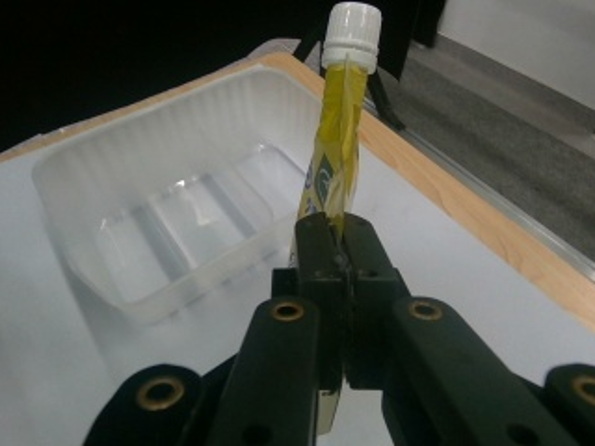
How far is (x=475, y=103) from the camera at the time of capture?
155.9 centimetres

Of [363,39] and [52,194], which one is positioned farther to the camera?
[52,194]

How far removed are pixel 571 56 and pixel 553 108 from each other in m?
0.191

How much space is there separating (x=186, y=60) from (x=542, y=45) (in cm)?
125.7

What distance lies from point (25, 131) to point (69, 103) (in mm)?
155

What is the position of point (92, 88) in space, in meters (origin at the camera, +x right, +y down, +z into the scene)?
(-0.641, -0.421, 1.247)

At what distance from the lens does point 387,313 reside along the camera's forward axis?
0.073m

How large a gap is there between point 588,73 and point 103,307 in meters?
1.649

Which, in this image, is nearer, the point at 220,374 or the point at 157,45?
the point at 220,374

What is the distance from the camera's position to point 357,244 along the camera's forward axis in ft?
0.311

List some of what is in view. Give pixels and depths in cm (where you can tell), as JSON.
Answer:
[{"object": "tub", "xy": [171, 199], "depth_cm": 40.6}, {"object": "pouch", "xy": [331, 147]}]

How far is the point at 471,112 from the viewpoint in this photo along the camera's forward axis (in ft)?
5.012

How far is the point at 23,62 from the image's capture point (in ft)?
3.534

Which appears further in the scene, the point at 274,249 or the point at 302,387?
the point at 274,249

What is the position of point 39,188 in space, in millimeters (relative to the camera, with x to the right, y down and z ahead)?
(-192, -26, 297)

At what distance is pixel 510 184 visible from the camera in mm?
1292

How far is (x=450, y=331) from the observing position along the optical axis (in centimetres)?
6.5

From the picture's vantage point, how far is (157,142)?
37.1 cm
